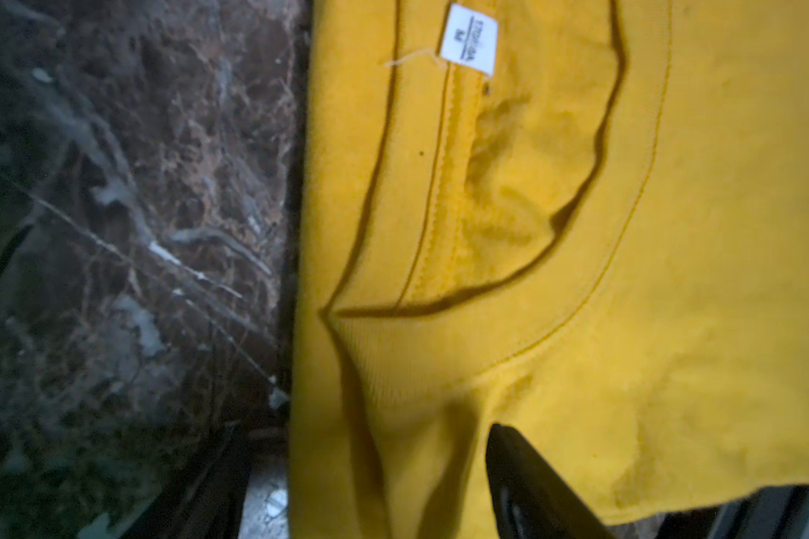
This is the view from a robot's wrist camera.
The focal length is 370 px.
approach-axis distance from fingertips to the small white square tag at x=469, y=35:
5.1 centimetres
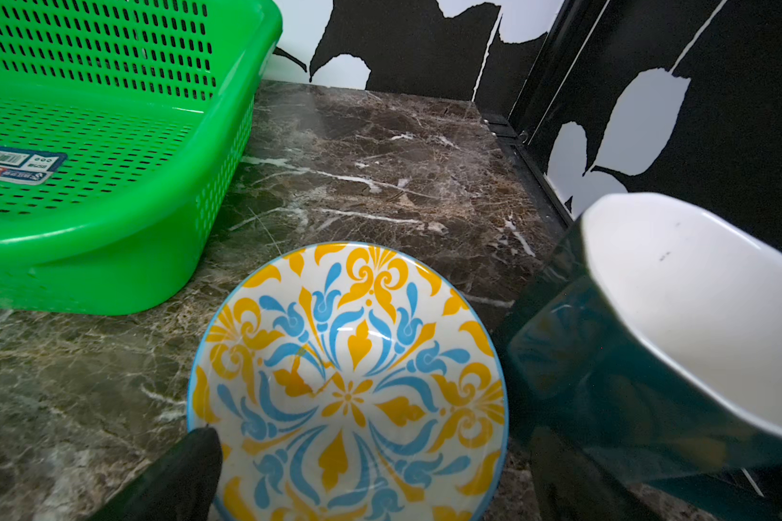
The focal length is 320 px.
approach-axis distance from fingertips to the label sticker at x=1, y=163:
16.9 centimetres
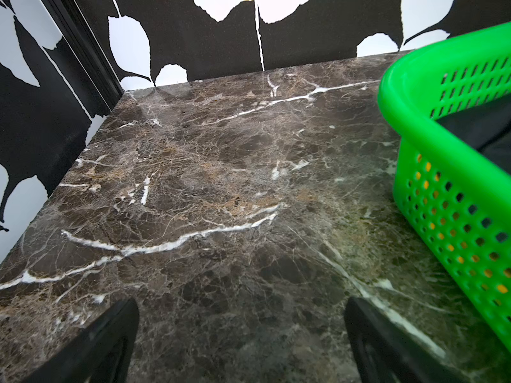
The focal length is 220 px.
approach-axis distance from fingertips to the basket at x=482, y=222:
3.1 centimetres
